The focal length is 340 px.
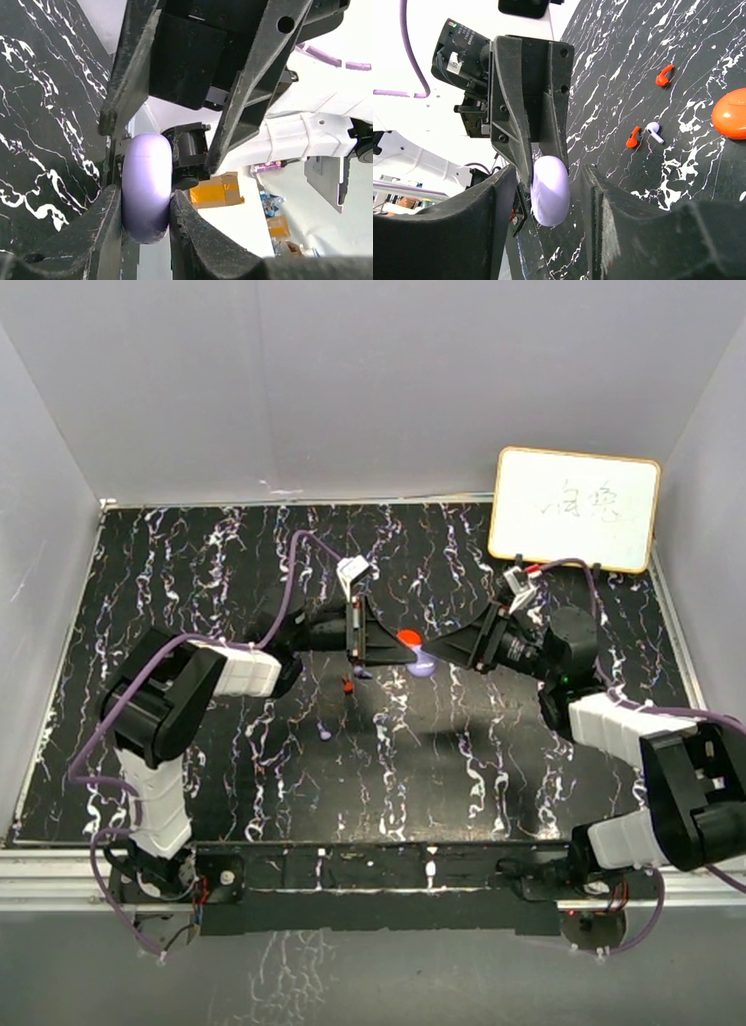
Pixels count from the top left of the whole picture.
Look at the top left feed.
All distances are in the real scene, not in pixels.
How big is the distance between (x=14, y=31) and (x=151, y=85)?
23.8 centimetres

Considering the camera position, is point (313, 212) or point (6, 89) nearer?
point (6, 89)

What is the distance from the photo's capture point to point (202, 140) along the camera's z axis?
496 mm

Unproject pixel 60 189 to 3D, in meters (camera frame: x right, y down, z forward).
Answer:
(-0.139, 0.055, 0.364)

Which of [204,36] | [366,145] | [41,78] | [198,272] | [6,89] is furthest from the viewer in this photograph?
[366,145]

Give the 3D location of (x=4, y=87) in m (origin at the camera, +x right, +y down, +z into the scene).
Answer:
(-0.176, -0.051, 0.316)

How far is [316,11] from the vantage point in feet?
0.84

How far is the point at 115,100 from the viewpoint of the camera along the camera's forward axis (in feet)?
0.46

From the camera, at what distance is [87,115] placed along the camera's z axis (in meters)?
0.48

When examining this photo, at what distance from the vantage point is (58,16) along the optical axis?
1.555ft

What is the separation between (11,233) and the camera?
27.3 centimetres

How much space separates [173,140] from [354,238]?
2.50 m

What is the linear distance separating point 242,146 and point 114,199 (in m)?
0.38

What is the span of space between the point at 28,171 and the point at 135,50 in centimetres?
22.4

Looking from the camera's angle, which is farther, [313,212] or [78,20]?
[313,212]

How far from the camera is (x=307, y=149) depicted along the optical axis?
479 mm

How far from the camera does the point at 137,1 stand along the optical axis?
0.16 meters
